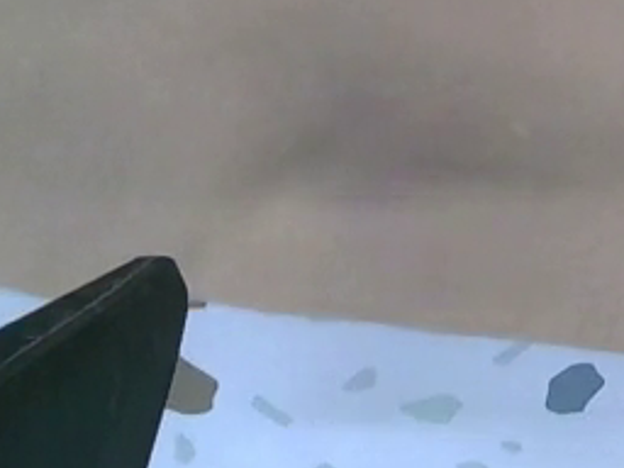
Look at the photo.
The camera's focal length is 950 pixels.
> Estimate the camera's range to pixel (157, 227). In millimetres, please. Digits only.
227
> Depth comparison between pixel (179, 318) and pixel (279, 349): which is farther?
pixel (279, 349)
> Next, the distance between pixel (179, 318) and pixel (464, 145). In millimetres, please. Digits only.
81
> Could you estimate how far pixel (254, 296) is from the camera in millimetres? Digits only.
231
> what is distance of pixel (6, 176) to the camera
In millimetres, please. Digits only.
227
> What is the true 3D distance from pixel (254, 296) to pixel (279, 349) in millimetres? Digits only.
15
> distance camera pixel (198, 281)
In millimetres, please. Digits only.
231
